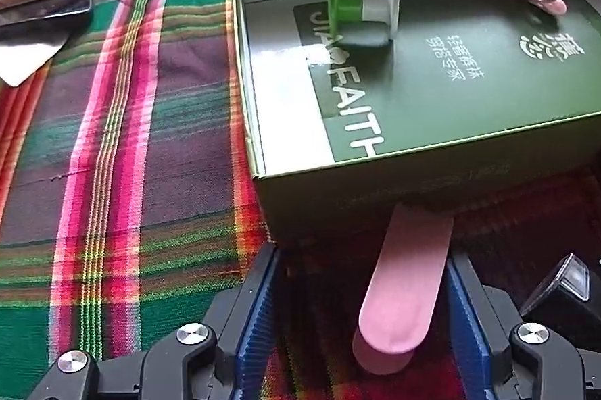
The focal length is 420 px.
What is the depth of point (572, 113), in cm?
17.2
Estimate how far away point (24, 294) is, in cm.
11.3
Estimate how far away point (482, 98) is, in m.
0.174
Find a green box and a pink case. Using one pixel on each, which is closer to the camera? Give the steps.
Green box: pixel (427, 184), depth ≈ 12.6 cm
Pink case: pixel (405, 292), depth ≈ 10.4 cm
Compare the depths: 10.4 < 12.6
Closer: pink case
